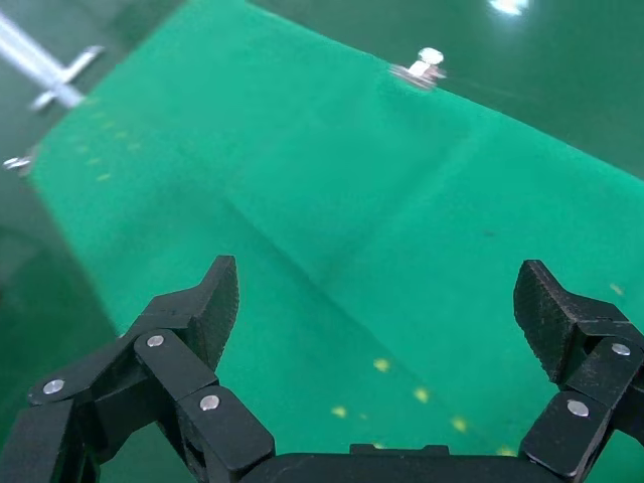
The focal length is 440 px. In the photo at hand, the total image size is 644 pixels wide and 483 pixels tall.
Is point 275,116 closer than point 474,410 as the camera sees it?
No

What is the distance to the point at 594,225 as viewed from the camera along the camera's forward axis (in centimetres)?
45.4

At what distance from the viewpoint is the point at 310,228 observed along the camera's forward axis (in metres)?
0.629

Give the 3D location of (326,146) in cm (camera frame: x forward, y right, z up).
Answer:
(67.5, 0.8, 14.5)

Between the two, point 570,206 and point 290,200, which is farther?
point 290,200

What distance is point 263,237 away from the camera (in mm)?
664

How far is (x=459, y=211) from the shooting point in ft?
1.746

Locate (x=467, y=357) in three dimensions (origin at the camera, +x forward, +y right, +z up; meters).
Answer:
(0.467, 0.159, -0.127)

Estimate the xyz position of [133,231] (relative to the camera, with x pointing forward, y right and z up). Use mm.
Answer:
(809, -337, 17)

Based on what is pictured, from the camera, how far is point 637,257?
424mm

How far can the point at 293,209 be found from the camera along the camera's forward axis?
2.154 ft

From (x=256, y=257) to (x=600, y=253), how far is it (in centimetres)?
44.6

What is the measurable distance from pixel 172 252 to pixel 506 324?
1.747 feet

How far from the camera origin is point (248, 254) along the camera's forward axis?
2.187 feet

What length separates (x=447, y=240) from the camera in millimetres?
525

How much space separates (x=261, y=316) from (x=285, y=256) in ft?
0.298

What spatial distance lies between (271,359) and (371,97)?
41.6cm

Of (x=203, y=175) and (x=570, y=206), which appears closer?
(x=570, y=206)

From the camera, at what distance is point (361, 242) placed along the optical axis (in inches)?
22.88

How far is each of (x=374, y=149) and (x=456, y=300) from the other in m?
0.255

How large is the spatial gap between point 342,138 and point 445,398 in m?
0.398
